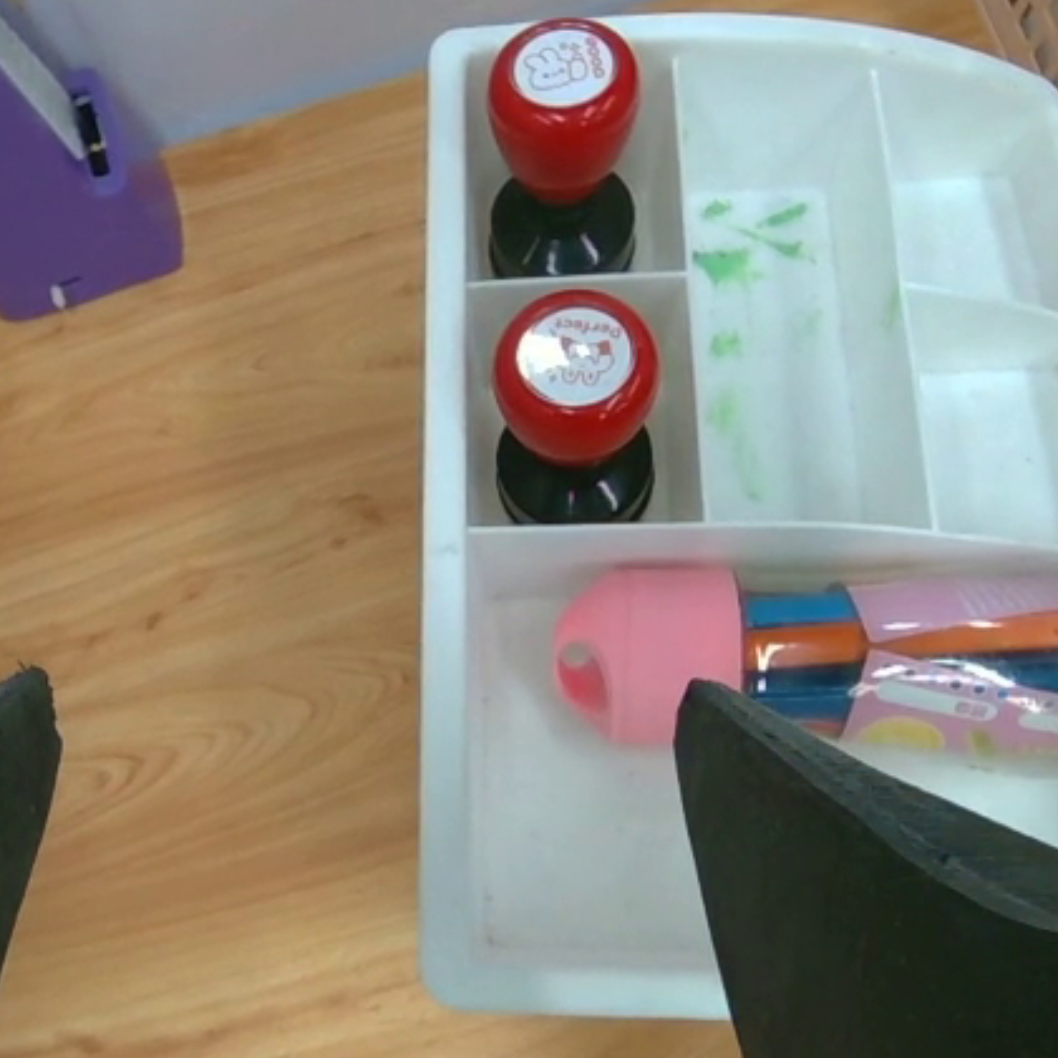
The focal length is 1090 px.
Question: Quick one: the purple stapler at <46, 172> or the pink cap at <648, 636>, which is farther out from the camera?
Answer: Depth comparison of the pink cap at <648, 636> and the purple stapler at <46, 172>: the farther is the purple stapler.

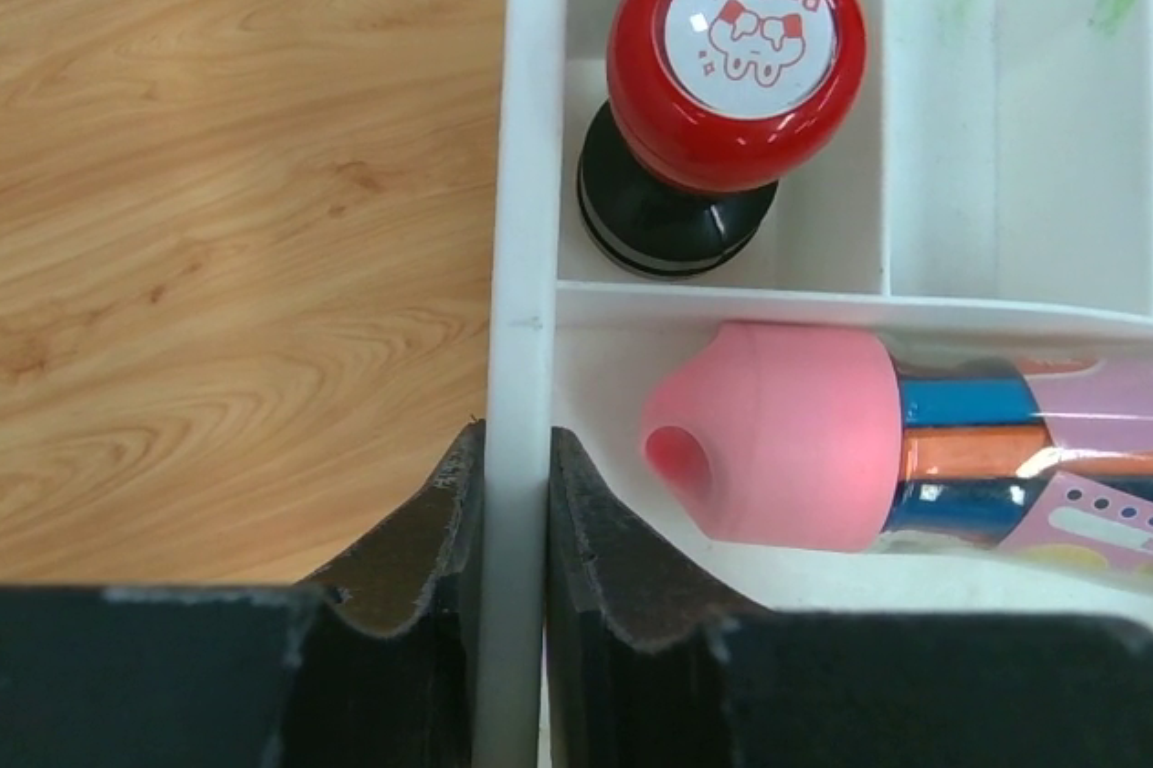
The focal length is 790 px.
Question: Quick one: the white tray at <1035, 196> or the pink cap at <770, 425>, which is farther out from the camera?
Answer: Depth comparison of the pink cap at <770, 425> and the white tray at <1035, 196>: the farther is the white tray.

